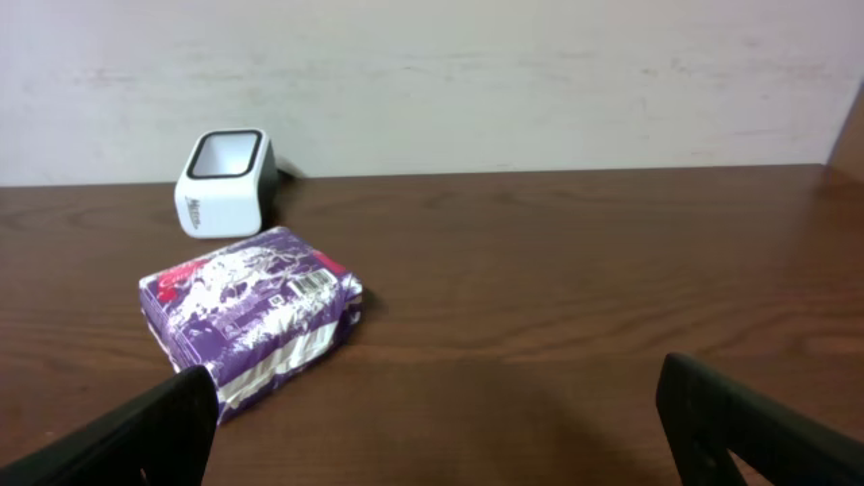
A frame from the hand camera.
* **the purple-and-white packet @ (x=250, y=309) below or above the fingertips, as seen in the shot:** above
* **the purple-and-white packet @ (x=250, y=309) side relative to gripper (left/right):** left
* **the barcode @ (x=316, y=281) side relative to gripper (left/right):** left
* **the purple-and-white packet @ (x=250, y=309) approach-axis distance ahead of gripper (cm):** 16.4
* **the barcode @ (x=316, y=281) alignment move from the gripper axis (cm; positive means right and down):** (-8.0, 8.3)
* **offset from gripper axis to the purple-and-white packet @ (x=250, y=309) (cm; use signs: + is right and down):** (-11.5, 8.5)
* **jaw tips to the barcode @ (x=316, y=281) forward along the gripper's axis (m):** 0.196
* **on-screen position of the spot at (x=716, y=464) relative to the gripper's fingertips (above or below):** below
